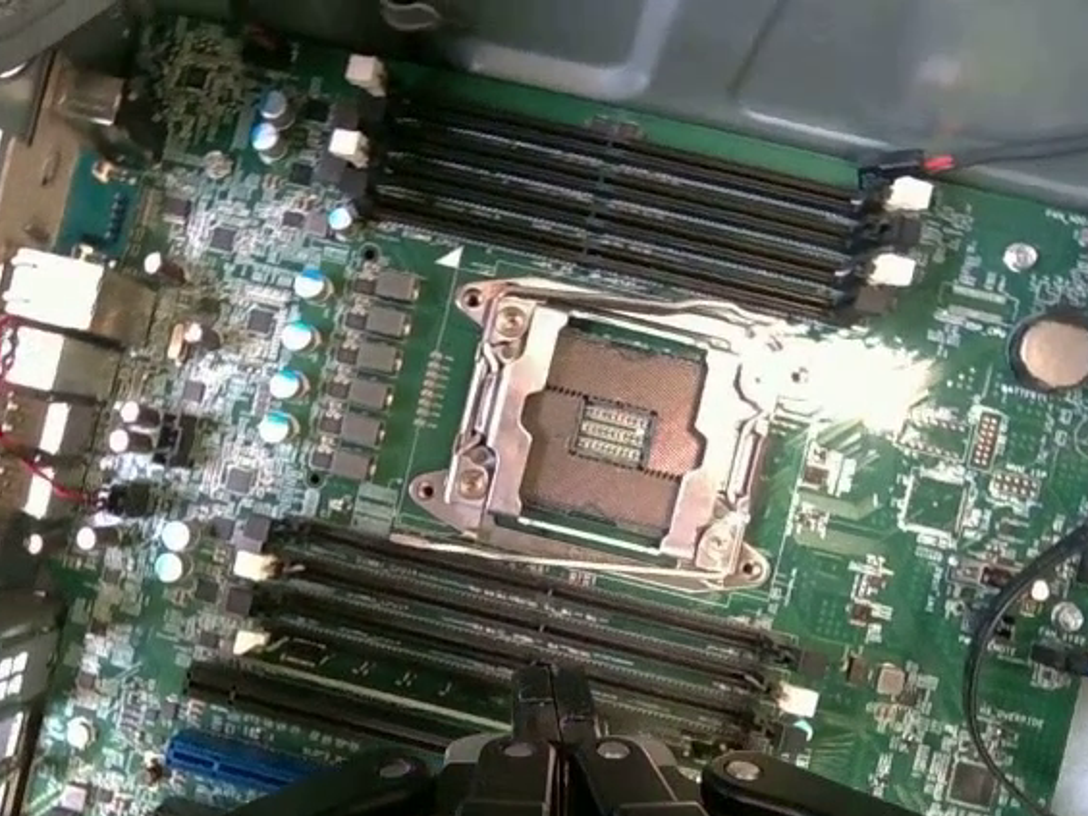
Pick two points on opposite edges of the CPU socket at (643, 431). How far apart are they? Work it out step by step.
Actual size ≈ 8.2 cm
Opposite edges: (468, 402), (761, 451)
Size in pixels = sqrt((761 - 468)^2 + (451 - 402)^2) = 297 px
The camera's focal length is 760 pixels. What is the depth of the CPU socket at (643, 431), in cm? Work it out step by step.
Distance from the camera = focal length * actual size / size in pixels = 760 * 8.2 / 297 = 21.0 cm
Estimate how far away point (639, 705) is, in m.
0.21
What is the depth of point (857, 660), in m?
0.21
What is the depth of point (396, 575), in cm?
21.4
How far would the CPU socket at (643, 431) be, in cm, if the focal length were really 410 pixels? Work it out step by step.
Distance from the camera = focal length * actual size / size in pixels = 410 * 8.2 / 297 = 11.3 cm
